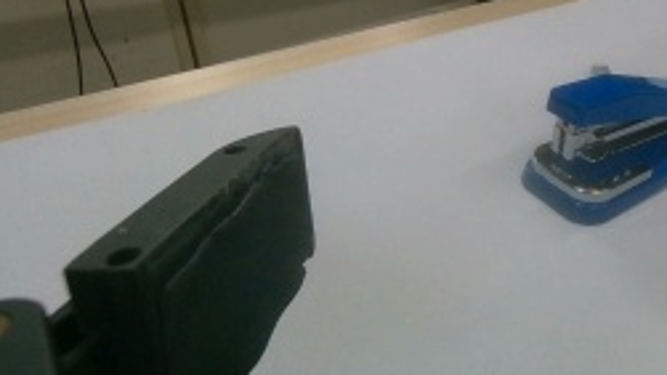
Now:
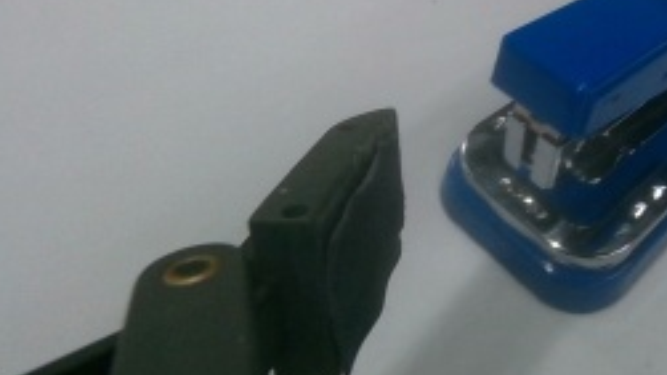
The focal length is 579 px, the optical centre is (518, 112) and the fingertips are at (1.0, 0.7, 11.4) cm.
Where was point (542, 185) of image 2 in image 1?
[567, 157]
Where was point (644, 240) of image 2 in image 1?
[622, 194]
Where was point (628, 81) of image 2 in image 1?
[603, 106]
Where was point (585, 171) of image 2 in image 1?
[589, 156]
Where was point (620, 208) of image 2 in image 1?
[608, 179]
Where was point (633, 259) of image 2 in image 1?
[615, 201]
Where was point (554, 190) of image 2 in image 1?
[572, 161]
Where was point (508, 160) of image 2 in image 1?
[554, 151]
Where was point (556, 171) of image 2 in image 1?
[574, 150]
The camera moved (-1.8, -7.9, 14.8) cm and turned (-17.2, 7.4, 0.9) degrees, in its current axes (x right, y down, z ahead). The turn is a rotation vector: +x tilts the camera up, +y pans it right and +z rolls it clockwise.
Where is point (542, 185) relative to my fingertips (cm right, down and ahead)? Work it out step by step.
In image 1: (567, 157)
Lens distortion: small
Without the rotation = (567, 157) rotated by (17.2, -7.4, -0.9) degrees = (491, -19)
Parallax in y = -19 − 185 = -204 px
Pixels from centre = -19 − 112 = -131 px
Depth = (focal length × move down − pixels from centre × move ahead) ÷ parallax = (579 × (-7.9) − (-131) × 14.8) ÷ (-204) = (-4574.1 − (-1938.8)) ÷ (-204) = -2635.3 ÷ (-204) = 12.9 cm
Right of the camera = (x − centre x) × depth ÷ focal length = (542 − 518) × 12.9 ÷ 579 = 0.5 cm
Down from the camera = (y − centre y) × depth ÷ focal length = (185 − 112) × 12.9 ÷ 579 = 1.6 cm
From the fingertips = (right, down, depth) − fingertips = (0.5, 1.6, 12.9) − (1.0, 0.7, 11.4) = (-0.5, 0.9, 1.5) cm
Between the fingers? maybe
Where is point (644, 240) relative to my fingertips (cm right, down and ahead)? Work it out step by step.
In image 1: (622, 194)
Lens distortion: small
Without the rotation = (622, 194) rotated by (17.2, -7.4, -0.9) degrees = (546, 18)
Parallax in y = 18 − 240 = -222 px
Pixels from centre = 18 − 112 = -94 px
Depth = (focal length × move down − pixels from centre × move ahead) ÷ parallax = (579 × (-7.9) − (-94) × 14.8) ÷ (-222) = (-4574.1 − (-1391.2)) ÷ (-222) = -3182.9 ÷ (-222) = 14.3 cm
Right of the camera = (x − centre x) × depth ÷ focal length = (644 − 518) × 14.3 ÷ 579 = 3.1 cm
Down from the camera = (y − centre y) × depth ÷ focal length = (240 − 112) × 14.3 ÷ 579 = 3.2 cm
From the fingertips = (right, down, depth) − fingertips = (3.1, 3.2, 14.3) − (1.0, 0.7, 11.4) = (2.1, 2.5, 2.9) cm
Between the fingers? no
